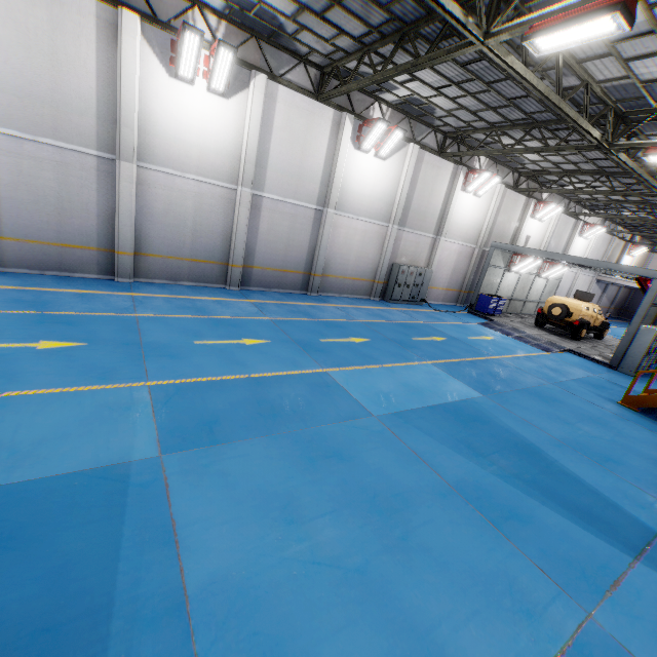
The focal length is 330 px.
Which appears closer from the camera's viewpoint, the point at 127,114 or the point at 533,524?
the point at 533,524

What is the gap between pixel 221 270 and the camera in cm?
1377

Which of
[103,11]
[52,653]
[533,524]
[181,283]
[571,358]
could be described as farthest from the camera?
[571,358]

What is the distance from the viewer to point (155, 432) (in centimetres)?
507

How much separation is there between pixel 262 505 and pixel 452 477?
10.6 feet

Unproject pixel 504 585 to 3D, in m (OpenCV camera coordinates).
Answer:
(2.09, 3.05, 3.90)

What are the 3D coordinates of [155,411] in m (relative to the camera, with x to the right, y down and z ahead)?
(-2.92, 1.39, 5.54)

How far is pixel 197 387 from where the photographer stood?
6484mm

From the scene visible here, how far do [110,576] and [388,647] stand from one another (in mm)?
2716

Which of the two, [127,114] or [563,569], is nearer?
[563,569]

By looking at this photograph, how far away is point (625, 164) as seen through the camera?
1267cm

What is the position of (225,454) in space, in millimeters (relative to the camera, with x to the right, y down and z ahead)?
(-1554, 1895, 4949)

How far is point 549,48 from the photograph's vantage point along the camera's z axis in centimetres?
650

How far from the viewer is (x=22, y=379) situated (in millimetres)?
5590

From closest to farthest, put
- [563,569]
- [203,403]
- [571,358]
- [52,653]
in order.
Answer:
[52,653] → [563,569] → [203,403] → [571,358]

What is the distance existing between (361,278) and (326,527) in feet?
48.3

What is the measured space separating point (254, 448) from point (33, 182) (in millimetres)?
11031

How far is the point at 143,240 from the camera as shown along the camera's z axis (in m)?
11.9

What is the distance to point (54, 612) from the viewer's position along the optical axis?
110 inches

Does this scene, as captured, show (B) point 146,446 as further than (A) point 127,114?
No

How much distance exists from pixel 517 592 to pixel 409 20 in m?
12.7

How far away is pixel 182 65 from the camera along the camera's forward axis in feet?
34.0

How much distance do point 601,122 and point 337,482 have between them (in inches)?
634
